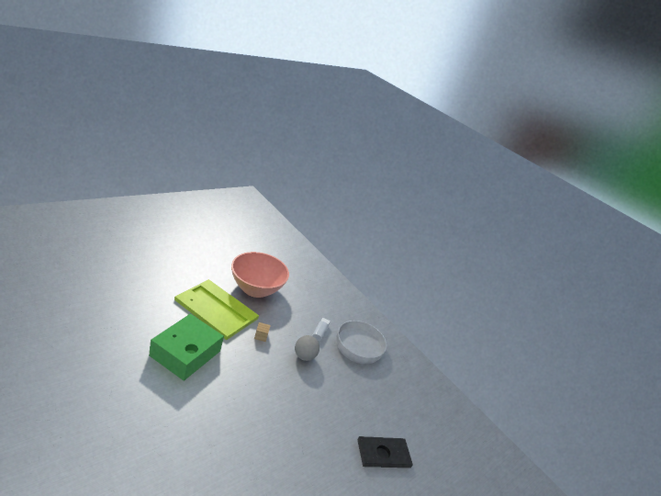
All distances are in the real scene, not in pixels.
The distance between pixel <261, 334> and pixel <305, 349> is 8 cm.
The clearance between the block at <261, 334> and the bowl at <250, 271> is 7 cm.
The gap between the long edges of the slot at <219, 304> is 2 cm.
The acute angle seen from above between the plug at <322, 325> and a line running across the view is 72 deg.
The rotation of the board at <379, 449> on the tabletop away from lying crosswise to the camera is 8 deg.
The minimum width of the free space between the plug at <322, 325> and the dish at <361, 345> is 2 cm.
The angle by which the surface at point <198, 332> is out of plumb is 90 deg.
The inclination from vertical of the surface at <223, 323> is 90 deg.
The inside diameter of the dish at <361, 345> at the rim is 9 cm.
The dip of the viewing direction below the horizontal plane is 31 deg.
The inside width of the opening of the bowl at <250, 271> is 11 cm.
